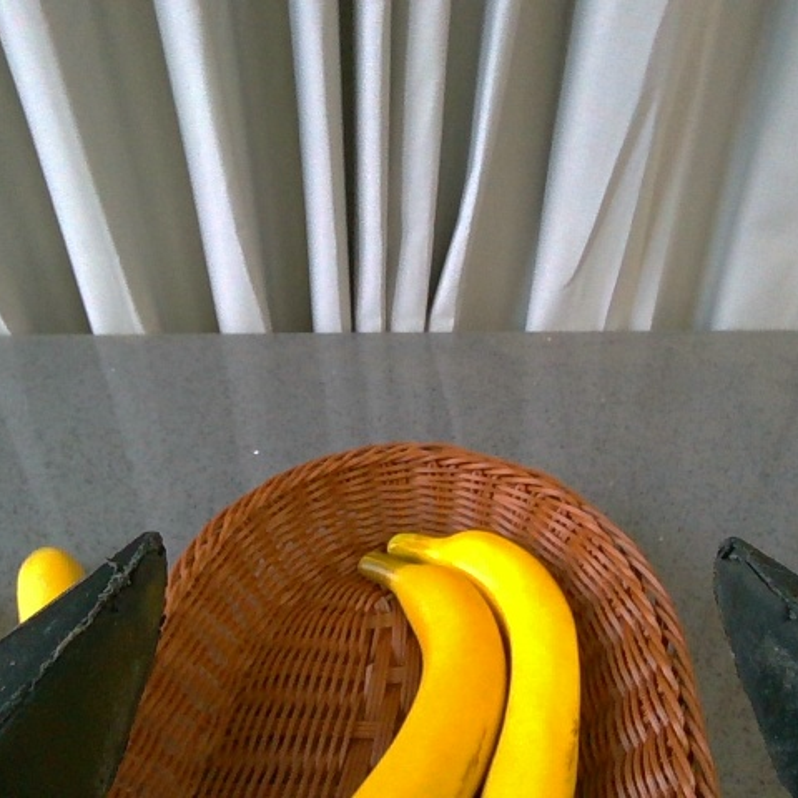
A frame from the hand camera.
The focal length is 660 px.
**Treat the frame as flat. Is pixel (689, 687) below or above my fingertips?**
Below

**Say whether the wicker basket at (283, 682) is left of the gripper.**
Yes

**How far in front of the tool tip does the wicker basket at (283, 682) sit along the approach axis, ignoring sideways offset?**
Approx. 131 mm

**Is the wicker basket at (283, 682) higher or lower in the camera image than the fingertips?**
Lower

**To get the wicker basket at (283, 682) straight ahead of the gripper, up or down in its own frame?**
Down

